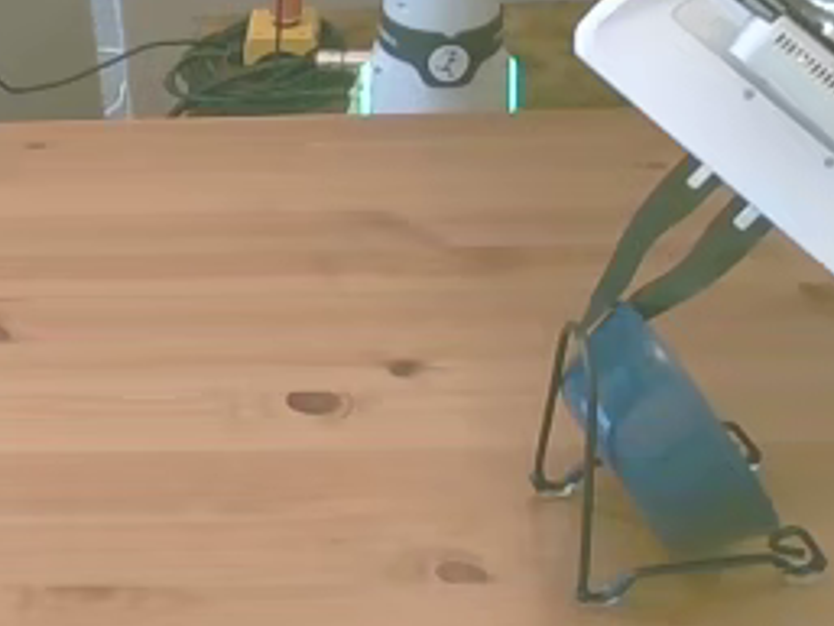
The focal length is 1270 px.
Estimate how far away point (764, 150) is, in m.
0.55
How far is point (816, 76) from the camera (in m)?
0.54
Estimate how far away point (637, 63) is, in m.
0.57
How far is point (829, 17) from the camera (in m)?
0.53
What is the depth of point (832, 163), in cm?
54.3
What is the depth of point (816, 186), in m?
0.55
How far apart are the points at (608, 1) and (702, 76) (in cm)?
5.3
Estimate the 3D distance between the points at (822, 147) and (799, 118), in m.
0.02
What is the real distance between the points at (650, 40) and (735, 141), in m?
0.06
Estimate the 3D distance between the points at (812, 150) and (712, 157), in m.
0.04
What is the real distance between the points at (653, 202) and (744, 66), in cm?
7.1
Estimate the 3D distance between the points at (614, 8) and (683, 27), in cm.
3.1
